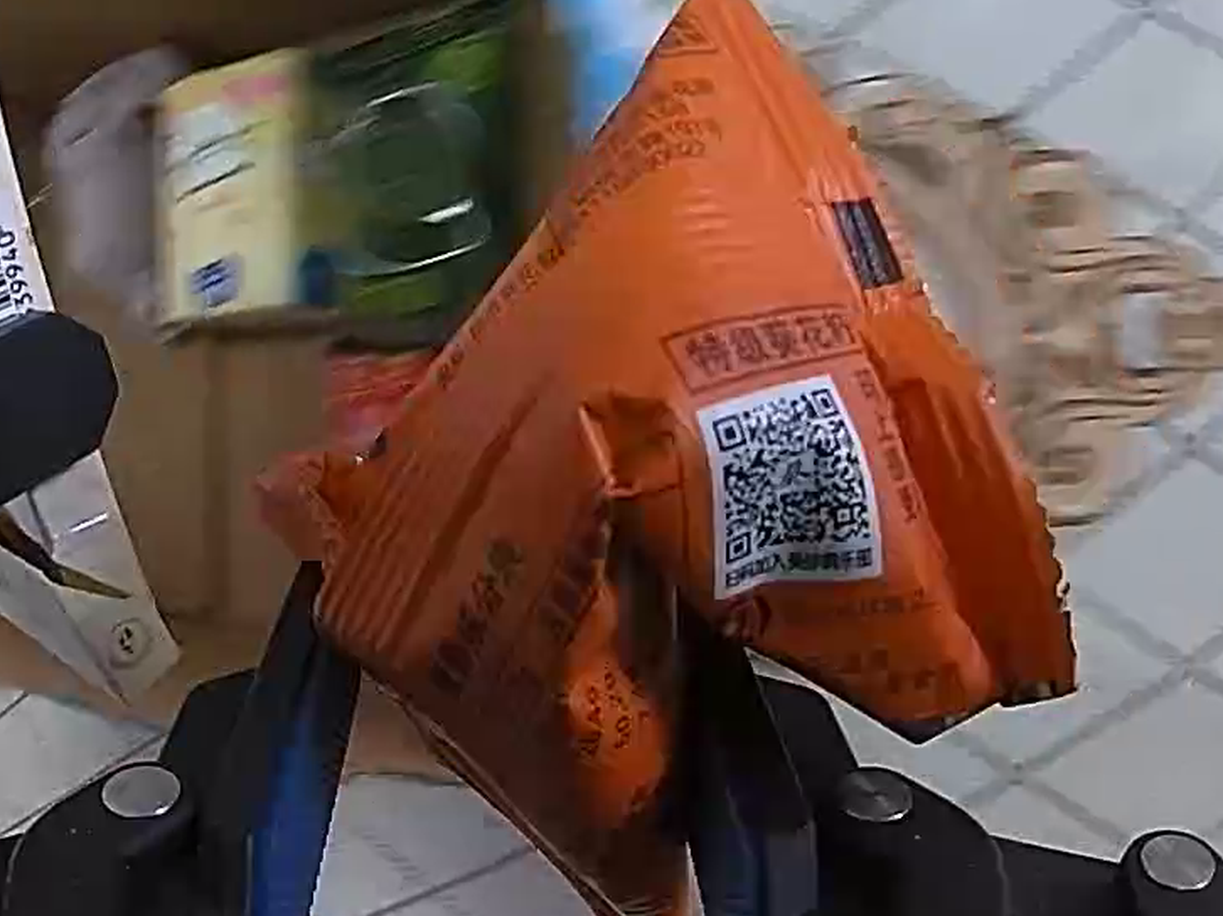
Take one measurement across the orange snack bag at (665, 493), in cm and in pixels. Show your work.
Real size ≈ 6.5 cm
Opposite edges: (391, 688), (928, 307)
Apparent size = √((928 - 391)² + (688 - 307)²) = 658 px
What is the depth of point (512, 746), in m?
0.10
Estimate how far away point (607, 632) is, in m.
0.09
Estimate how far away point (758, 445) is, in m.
0.09
